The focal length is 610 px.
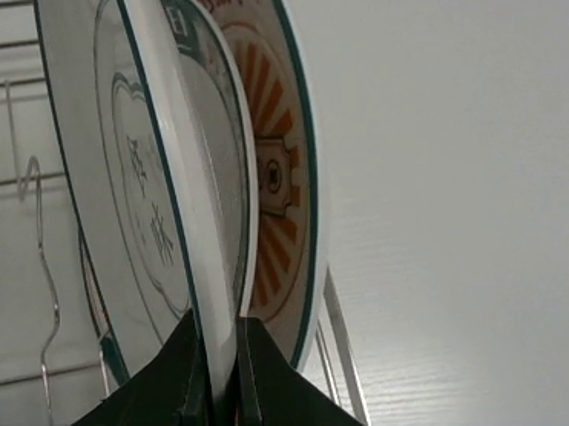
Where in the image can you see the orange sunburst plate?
(276,161)

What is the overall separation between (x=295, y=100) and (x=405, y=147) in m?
0.244

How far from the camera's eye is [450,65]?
43.6 centimetres

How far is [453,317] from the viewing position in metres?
0.372

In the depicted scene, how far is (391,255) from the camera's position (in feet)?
1.242

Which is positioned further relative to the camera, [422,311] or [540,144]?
[540,144]

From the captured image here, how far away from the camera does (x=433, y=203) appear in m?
0.397

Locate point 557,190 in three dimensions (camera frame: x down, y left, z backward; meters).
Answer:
(-0.014, -0.180, -0.418)

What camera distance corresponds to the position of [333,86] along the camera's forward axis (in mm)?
412

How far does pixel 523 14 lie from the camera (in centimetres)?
46.5

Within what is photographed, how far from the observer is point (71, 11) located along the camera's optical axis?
0.183 m

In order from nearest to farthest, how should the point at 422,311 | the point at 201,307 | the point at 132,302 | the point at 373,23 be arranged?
1. the point at 201,307
2. the point at 132,302
3. the point at 422,311
4. the point at 373,23

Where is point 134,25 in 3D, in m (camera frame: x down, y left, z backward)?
(-0.034, 0.027, -0.107)

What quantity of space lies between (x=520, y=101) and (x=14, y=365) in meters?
0.370

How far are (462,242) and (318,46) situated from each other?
0.533ft

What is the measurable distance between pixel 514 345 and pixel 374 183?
0.130m

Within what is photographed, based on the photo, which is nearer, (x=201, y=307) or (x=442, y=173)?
(x=201, y=307)

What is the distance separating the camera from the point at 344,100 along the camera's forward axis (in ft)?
1.345
